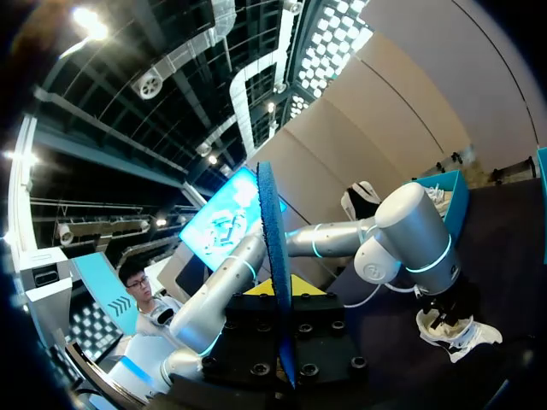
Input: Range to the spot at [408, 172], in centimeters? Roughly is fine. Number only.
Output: 219
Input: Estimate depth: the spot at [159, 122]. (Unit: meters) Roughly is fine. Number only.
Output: 3.67
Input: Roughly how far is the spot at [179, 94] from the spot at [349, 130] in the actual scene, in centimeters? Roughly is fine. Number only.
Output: 444
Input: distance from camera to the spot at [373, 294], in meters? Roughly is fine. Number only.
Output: 0.64
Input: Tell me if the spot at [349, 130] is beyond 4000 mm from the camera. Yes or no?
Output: no
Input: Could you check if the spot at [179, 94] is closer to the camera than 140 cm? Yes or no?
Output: no
